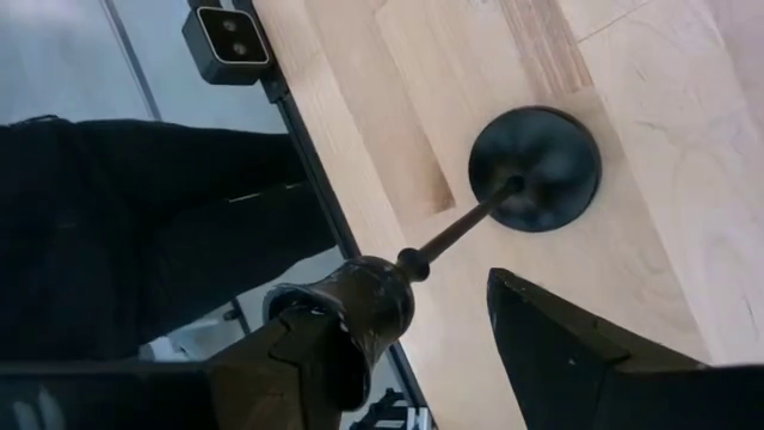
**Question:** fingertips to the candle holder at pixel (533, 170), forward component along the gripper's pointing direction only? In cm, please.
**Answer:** approx. 10.2 cm

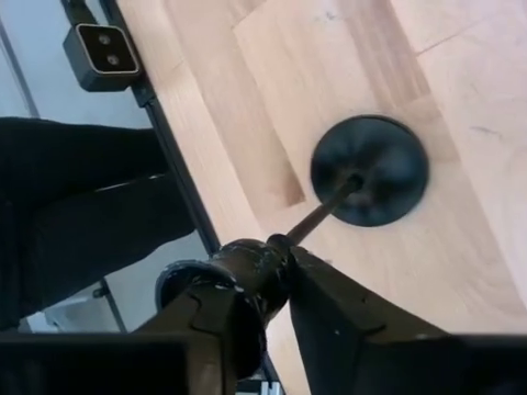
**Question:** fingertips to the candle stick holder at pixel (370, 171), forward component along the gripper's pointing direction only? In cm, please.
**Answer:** approx. 10.2 cm

